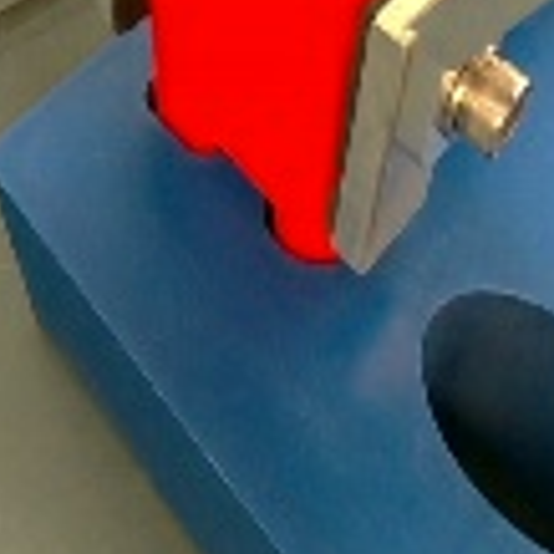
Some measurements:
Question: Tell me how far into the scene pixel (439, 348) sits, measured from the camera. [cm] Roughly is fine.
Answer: around 16 centimetres

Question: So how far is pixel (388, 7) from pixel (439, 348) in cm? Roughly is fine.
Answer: around 7 centimetres

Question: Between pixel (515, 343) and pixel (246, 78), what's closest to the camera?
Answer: pixel (246, 78)

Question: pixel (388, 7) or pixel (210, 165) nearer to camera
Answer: pixel (388, 7)

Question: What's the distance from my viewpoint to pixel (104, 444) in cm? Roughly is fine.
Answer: around 19 centimetres

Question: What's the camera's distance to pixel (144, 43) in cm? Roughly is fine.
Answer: around 18 centimetres

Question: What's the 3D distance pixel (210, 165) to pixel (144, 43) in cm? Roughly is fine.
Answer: around 3 centimetres

